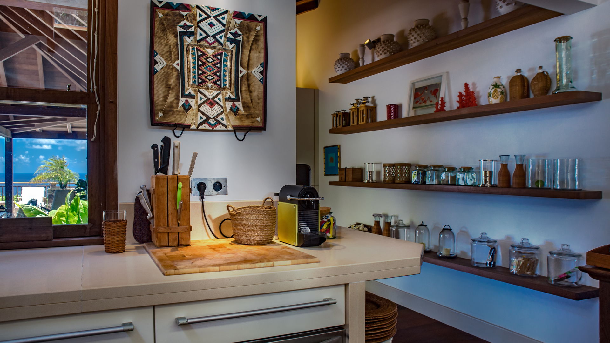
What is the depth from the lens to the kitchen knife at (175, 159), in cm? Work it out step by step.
Edges: (176, 140), (176, 174)
True span across the line of sight ≈ 14.9 cm
Span in the image = 174 - 140 = 34 px
Focal length ≈ 400 px
Depth = focal length · true span / span in the image = 400 · 14.9 / 34 = 175.3 cm
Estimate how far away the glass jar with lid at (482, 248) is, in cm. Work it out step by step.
Edges: (484, 232), (484, 267)
True span across the line of sight ≈ 25.8 cm
Span in the image = 267 - 232 = 35 px
Depth = focal length · true span / span in the image = 400 · 25.8 / 35 = 294.9 cm
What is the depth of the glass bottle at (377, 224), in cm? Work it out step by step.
Edges: (378, 213), (377, 234)
True span across the line of sight ≈ 21.3 cm
Span in the image = √((378 - 377)² + (234 - 213)²) = 21 px
Depth = focal length · true span / span in the image = 400 · 21.3 / 21 = 405.7 cm
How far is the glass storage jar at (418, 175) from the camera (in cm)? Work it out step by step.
Edges: (419, 164), (419, 184)
True span across the line of sight ≈ 17.3 cm
Span in the image = 184 - 164 = 20 px
Depth = focal length · true span / span in the image = 400 · 17.3 / 20 = 346.0 cm
